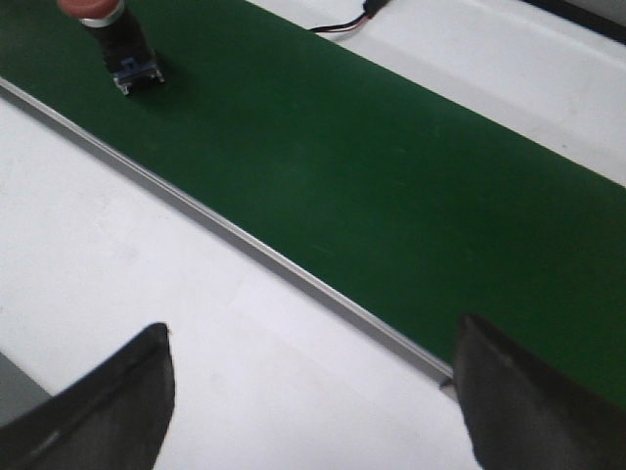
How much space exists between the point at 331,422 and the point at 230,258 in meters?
0.134

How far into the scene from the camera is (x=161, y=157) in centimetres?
31.6

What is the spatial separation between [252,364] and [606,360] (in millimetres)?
212

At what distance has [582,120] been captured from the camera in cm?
38.6

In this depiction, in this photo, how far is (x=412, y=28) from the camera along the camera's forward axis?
42.7 centimetres

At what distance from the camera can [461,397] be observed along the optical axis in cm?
11.1

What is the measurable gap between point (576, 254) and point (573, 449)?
9.53 inches

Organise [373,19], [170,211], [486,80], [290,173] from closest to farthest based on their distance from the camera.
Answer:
[290,173]
[170,211]
[486,80]
[373,19]

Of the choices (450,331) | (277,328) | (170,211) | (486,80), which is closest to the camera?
(450,331)

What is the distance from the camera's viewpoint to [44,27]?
35.9cm

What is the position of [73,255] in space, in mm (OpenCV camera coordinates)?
(-180, 24, 370)

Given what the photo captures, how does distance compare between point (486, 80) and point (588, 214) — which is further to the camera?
point (486, 80)

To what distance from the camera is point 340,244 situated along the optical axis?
28.9 centimetres

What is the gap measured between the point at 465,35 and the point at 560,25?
0.083 meters

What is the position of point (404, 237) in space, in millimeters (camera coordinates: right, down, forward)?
(57, 8, 288)

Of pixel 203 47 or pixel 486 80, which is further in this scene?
pixel 486 80

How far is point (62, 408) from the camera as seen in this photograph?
0.256ft

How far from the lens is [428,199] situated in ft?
0.971

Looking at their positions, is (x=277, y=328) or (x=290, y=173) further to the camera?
(x=277, y=328)

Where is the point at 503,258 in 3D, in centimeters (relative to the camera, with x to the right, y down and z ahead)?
(11.2, 2.0, 28.1)

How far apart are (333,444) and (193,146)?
21.4cm

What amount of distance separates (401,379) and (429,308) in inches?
3.03

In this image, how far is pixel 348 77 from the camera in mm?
330
